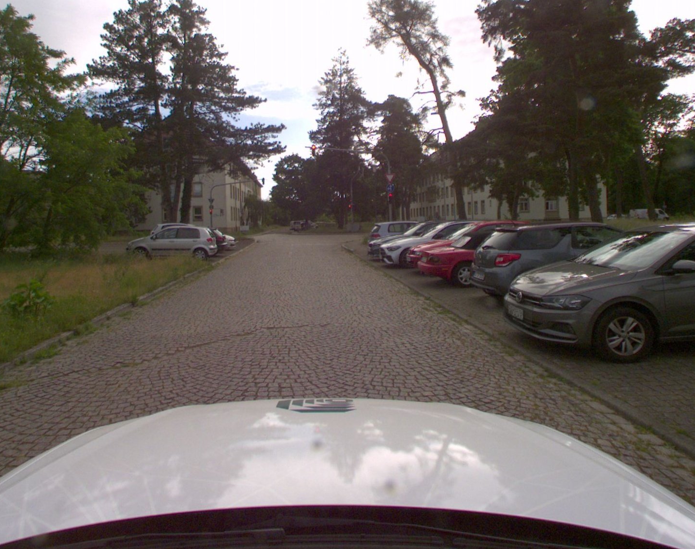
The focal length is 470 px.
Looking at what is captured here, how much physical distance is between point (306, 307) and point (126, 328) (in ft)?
9.81

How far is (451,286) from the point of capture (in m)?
11.0

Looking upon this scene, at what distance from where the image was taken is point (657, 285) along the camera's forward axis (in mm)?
5437

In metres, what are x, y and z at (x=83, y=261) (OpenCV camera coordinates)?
(-9.72, -0.47, 16.52)

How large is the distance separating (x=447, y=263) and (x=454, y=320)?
3456 mm

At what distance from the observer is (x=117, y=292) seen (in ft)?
31.4

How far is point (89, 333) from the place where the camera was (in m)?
6.94

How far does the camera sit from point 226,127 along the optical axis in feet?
118

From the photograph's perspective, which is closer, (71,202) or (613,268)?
(613,268)

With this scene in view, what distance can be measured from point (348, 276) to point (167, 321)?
20.8 feet

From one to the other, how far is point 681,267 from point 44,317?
321 inches

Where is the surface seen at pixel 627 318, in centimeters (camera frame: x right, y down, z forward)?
(299, 44, 543)

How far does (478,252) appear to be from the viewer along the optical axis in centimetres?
908

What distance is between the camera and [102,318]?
787 centimetres

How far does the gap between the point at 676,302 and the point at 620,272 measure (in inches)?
24.1

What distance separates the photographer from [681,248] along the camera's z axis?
558 centimetres

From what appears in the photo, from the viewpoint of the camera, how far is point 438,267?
11.0 m

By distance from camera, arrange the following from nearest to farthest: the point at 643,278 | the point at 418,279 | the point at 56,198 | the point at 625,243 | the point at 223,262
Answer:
1. the point at 643,278
2. the point at 625,243
3. the point at 418,279
4. the point at 56,198
5. the point at 223,262

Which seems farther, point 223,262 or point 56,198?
point 223,262

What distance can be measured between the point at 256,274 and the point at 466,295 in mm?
6326

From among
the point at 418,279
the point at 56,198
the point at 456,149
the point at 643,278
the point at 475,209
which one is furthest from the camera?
the point at 475,209

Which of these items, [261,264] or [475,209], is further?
[475,209]

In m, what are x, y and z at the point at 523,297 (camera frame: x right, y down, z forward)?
(2.18, 0.27, 6.18)
